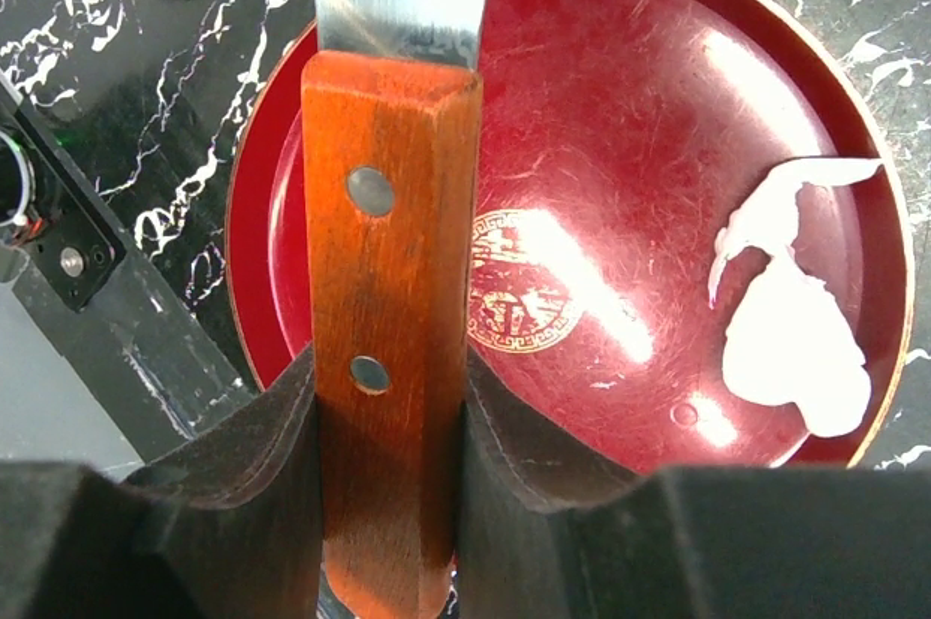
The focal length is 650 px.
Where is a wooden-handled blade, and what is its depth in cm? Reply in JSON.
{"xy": [391, 111], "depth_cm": 7.6}
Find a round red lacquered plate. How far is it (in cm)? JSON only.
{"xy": [665, 87], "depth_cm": 26.4}
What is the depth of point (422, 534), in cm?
10.8
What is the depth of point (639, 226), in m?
0.280
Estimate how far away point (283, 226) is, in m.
0.356
